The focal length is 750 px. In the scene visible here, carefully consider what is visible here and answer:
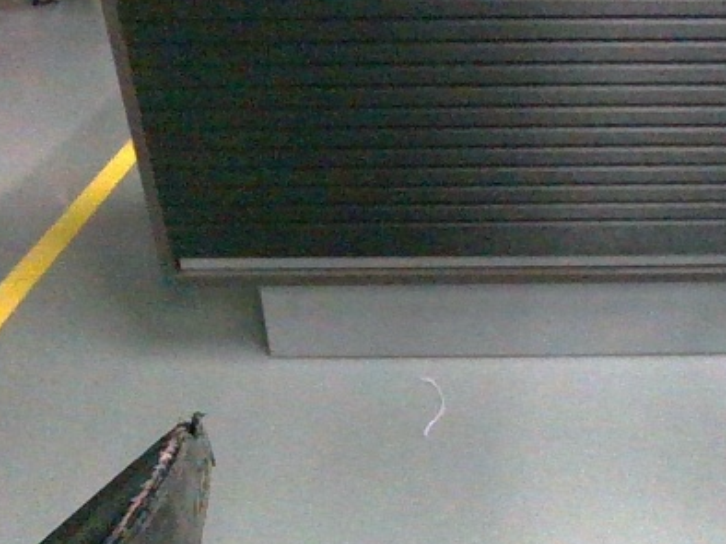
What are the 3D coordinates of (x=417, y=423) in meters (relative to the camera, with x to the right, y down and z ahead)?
(0.077, 0.213, 1.048)

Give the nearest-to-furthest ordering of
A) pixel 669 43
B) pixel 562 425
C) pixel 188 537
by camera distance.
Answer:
pixel 188 537 < pixel 669 43 < pixel 562 425

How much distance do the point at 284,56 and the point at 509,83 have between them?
0.746 ft

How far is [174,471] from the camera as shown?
0.304ft

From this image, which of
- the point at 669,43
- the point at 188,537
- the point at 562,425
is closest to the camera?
the point at 188,537

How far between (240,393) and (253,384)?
0.029m

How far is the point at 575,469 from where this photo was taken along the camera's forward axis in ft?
3.075

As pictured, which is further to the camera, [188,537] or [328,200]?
[328,200]

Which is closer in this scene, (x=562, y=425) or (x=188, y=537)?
(x=188, y=537)

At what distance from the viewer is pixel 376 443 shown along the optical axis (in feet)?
3.301

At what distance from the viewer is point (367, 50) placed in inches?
29.00

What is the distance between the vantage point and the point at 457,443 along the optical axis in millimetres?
998

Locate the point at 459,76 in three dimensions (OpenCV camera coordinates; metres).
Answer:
(0.097, -0.197, 0.742)

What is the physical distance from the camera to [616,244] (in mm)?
864

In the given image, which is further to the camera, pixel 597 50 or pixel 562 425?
pixel 562 425

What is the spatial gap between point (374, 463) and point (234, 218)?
1.199ft

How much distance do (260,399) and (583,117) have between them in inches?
24.48

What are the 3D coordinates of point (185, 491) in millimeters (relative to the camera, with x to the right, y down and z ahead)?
(-22, 27, 95)

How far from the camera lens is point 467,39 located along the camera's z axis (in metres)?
0.725

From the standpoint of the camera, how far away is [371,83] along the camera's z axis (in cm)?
75.5

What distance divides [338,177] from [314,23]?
0.171 m

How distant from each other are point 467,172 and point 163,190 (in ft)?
1.070

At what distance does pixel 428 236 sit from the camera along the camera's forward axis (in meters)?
0.865
